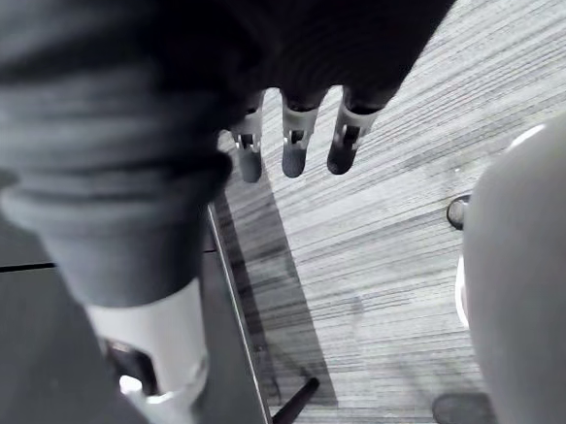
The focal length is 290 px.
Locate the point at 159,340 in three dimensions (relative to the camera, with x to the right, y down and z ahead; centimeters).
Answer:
(-2.9, 3.0, 6.7)

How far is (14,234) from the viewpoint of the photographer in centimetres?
27.4

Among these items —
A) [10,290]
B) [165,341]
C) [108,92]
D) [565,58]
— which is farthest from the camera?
[565,58]

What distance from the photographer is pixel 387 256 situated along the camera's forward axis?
55.7 centimetres

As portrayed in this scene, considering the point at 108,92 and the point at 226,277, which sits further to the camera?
the point at 226,277

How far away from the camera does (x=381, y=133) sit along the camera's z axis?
21.96 inches

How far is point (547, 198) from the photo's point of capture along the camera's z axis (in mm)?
174

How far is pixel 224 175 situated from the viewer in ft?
0.209

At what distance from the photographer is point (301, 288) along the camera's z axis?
647mm

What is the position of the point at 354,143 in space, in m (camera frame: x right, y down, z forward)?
(0.036, -0.034, 0.149)

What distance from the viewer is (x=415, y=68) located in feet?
1.732

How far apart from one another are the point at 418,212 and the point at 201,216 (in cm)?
53.1

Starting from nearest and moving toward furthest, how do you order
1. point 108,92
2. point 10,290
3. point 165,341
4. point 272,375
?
1. point 108,92
2. point 165,341
3. point 10,290
4. point 272,375

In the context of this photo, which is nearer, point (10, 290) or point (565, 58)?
point (10, 290)

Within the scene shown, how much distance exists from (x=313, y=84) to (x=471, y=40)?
558mm

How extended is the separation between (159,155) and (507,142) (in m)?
0.560

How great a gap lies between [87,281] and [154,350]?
0.074 feet

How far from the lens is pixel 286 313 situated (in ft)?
2.187

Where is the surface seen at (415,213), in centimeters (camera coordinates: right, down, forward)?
(23.4, 0.4, 53.2)

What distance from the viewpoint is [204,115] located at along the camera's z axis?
0.179 ft

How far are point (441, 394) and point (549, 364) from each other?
1.507 feet

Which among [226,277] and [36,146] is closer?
[36,146]

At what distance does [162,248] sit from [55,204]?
0.067 ft
